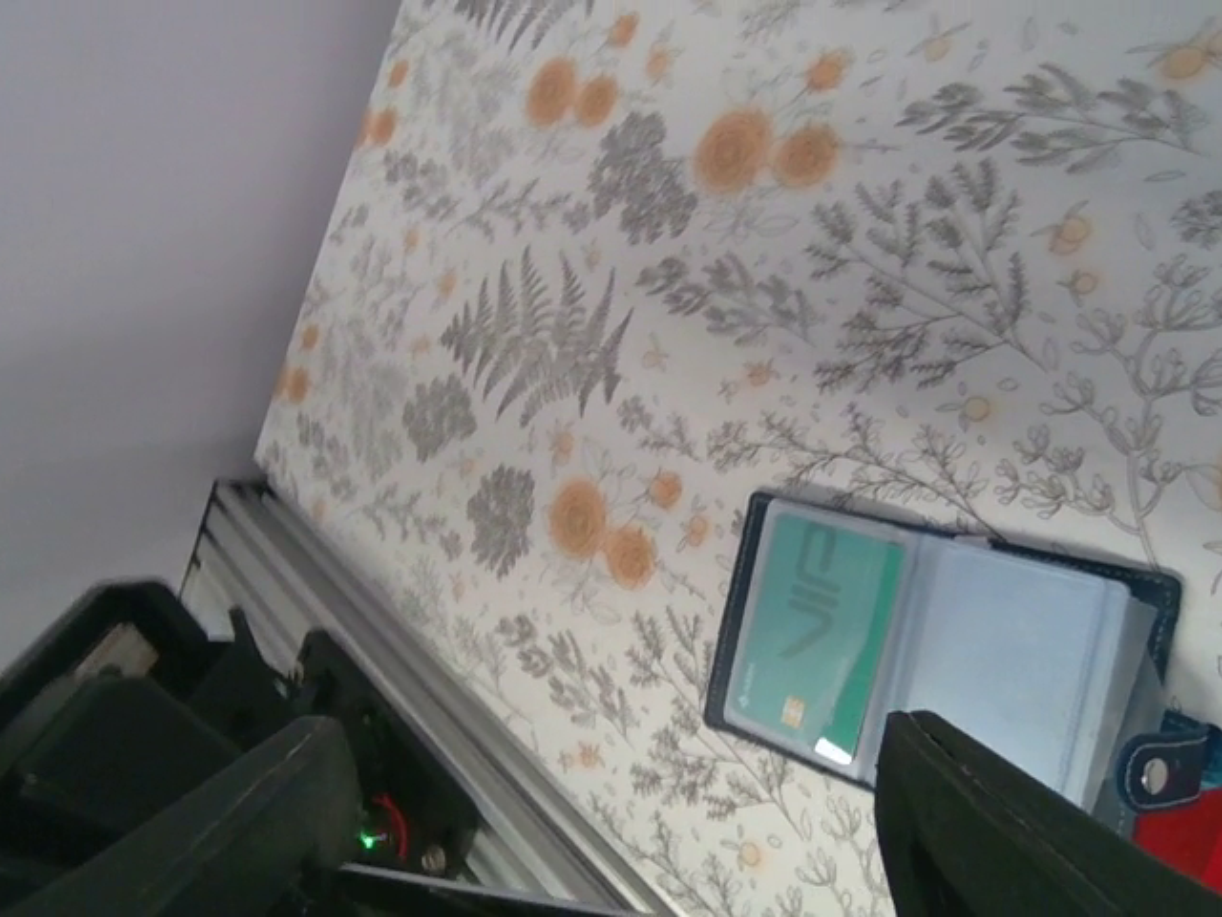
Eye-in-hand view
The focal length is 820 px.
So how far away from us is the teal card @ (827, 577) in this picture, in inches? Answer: 12.6 inches
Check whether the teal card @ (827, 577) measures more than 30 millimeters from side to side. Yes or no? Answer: yes
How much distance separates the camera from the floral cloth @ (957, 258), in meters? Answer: 0.313 meters
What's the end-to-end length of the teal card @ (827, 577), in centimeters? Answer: 8.9 centimeters
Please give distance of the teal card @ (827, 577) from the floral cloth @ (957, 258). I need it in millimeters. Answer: 132 millimeters
